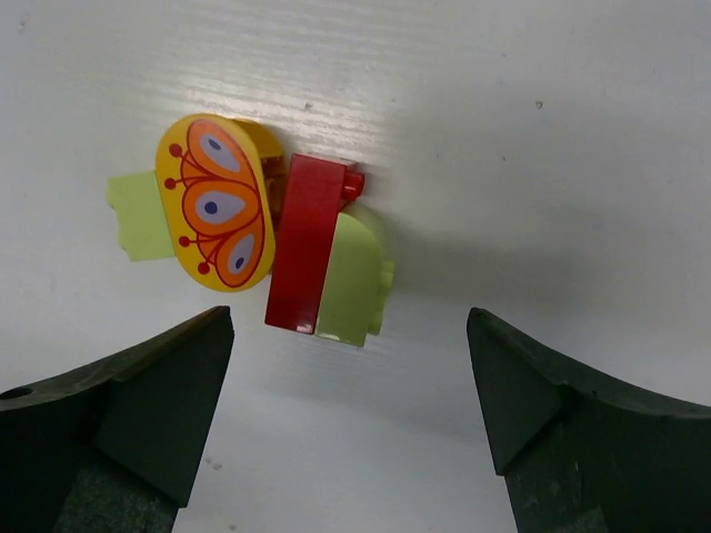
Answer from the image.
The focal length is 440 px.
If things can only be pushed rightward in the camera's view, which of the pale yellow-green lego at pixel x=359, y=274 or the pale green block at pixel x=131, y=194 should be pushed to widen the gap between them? The pale yellow-green lego.
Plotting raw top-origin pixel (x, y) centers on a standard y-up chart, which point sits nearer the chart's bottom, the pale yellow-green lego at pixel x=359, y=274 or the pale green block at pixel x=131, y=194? The pale green block.
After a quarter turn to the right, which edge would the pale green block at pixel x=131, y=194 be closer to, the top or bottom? Top.
